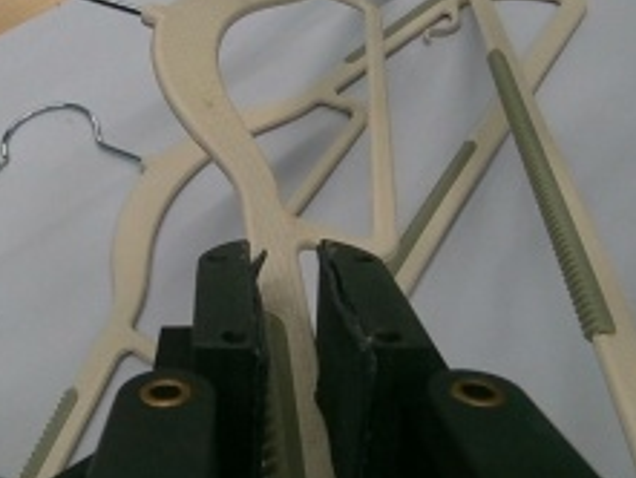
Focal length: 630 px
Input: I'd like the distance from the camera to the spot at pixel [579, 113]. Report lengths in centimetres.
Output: 29.5 centimetres
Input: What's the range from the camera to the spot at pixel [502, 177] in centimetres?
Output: 27.2 centimetres
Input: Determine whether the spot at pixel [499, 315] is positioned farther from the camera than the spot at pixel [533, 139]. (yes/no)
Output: No
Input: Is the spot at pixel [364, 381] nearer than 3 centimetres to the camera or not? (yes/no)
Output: No
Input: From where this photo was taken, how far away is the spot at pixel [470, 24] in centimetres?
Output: 33.8 centimetres
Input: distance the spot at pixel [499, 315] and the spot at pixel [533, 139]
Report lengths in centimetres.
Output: 8.7 centimetres
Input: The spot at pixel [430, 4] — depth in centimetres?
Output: 34.5 centimetres
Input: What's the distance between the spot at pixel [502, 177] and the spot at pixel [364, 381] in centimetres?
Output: 20.9 centimetres
